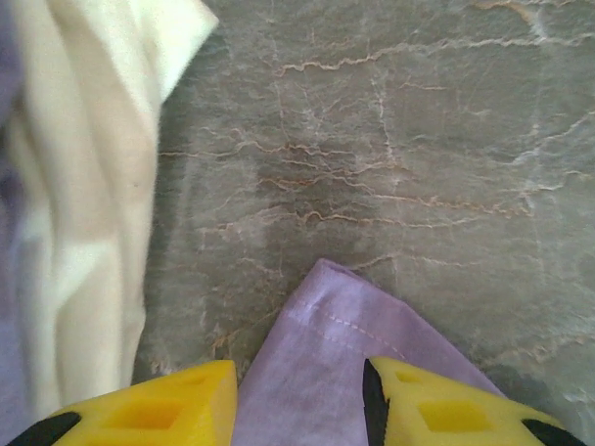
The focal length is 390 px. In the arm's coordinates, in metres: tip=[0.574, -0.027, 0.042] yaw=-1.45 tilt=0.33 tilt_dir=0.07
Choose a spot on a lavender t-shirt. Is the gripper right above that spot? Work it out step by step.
Lavender t-shirt: at (320, 401)
Where the gripper would land: (295, 340)
Gap right in the image ≈ 0.008 m
Gap up in the image ≈ -0.020 m
Image right, in the arm's axes = (cos(yaw), sin(yaw)) = (cos(-1.45), sin(-1.45)) = (0.121, -0.993)
Image up, in the arm's axes = (-sin(yaw), cos(yaw)) = (0.993, 0.121)
Move = gap right · image right + gap up · image up = 0.008 · (0.121, -0.993) + (-0.020) · (0.993, 0.121) = (-0.019, -0.010) m
Target = tip + move = (0.574, -0.027) + (-0.019, -0.010) = (0.555, -0.037) m
Distance to move = √((-0.019)² + (-0.010)²) = 0.021 m
Lined up (within 0.02 m)? 0.021 ≥ 0.02, so no
